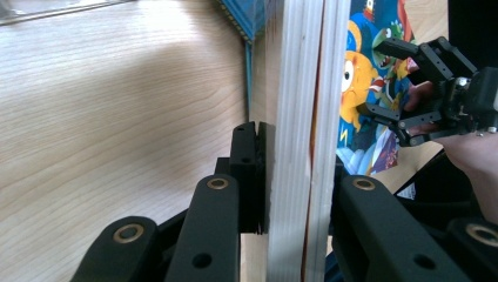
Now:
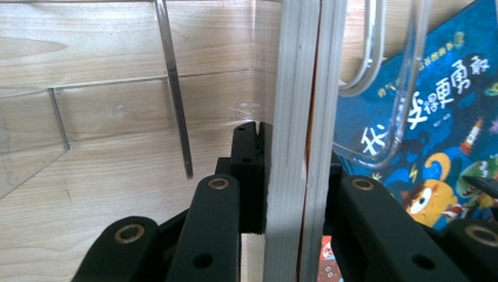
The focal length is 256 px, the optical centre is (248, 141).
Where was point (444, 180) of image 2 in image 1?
[360, 51]
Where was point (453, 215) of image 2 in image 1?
[379, 89]
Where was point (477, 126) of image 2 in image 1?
out of view
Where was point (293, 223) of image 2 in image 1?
moved
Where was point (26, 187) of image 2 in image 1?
out of view
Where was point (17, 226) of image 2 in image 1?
out of view
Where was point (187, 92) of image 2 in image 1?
out of view
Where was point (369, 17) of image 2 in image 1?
out of view
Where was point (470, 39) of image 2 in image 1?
out of view
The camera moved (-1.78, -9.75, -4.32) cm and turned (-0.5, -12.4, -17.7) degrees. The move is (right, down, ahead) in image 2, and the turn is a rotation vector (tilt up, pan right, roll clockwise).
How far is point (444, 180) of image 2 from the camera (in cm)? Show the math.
In image 1: (360, 51)
Lens distortion: small
With the camera's turn undone = (360, 51) rotated by (0.5, 12.4, 17.7) degrees = (461, 89)
Shift in y = 89 - 180 = -91 px
Pixels from centre = 89 - 141 = -52 px
Depth = (focal length * move down - pixels from centre * move ahead) / shift = (256 * (-9.75) - (-52) * (-4.32)) / (-91) = (-2496 - 224.64) / (-91) = -2720.64 / (-91) = 29.9 cm
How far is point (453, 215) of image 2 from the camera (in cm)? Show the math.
In image 1: (379, 89)
Lens distortion: small
With the camera's turn undone = (379, 89) rotated by (0.5, 12.4, 17.7) degrees = (471, 137)
Shift in y = 137 - 215 = -78 px
Pixels from centre = 137 - 141 = -4 px
Depth = (focal length * move down - pixels from centre * move ahead) / shift = (256 * (-9.75) - (-4) * (-4.32)) / (-78) = (-2496 - 17.28) / (-78) = -2513.28 / (-78) = 32.2 cm
